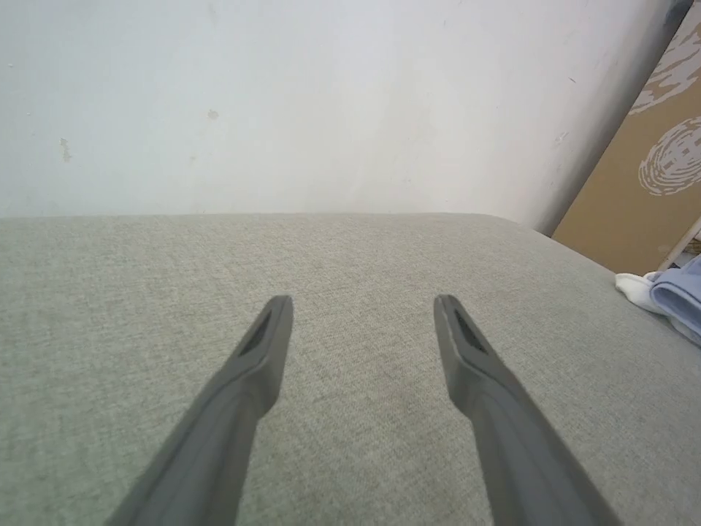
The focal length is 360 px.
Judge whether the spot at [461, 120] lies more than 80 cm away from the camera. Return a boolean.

false

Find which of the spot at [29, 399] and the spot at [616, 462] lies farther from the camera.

the spot at [616, 462]

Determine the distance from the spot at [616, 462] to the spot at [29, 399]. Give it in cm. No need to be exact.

21 cm

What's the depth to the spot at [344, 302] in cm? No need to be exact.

18 cm

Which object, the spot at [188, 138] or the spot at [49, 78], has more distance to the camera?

the spot at [188, 138]

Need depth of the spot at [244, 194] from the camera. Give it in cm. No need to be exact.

45 cm

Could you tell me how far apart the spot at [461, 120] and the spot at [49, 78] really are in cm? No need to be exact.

51 cm

